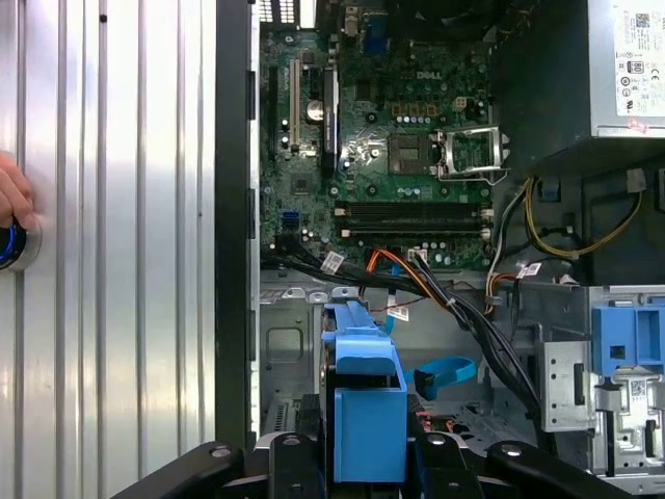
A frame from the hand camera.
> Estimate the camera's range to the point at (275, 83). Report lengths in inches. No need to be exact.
16 in.
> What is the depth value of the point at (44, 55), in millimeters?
421 mm.
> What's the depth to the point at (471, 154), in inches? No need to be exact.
17 in.
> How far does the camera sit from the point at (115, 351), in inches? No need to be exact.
16 in.
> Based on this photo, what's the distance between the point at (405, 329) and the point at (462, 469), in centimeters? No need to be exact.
34 cm.
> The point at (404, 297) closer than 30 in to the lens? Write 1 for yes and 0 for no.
1
